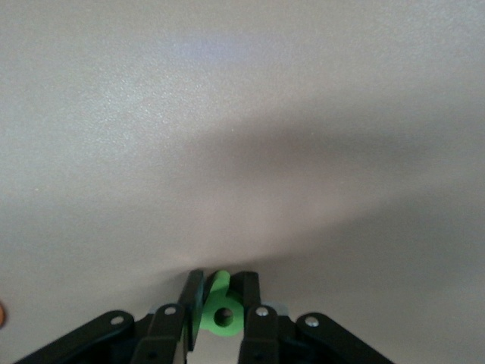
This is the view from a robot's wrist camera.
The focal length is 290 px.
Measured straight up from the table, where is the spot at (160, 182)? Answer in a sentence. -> Its height is 0 mm.
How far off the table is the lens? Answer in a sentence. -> It's 147 mm up.
